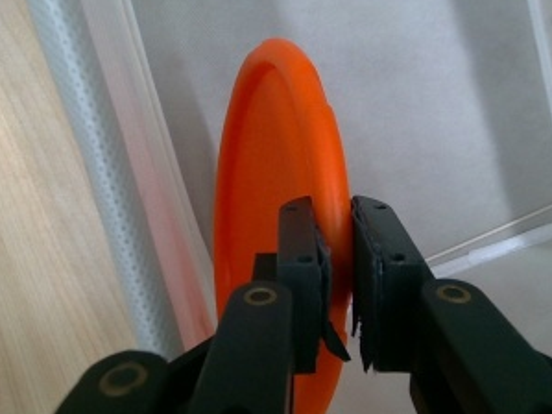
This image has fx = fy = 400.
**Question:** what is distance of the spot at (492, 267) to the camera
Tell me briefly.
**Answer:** From where the picture was taken, the spot at (492, 267) is about 27.4 centimetres away.

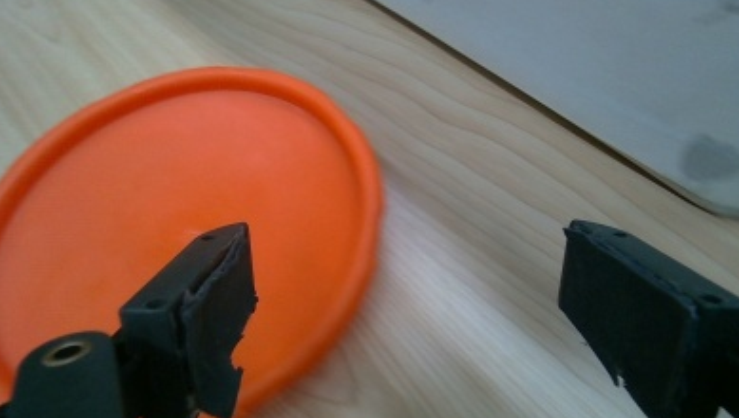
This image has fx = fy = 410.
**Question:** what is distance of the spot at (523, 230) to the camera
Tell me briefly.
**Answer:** From where the picture was taken, the spot at (523, 230) is about 15.7 centimetres away.

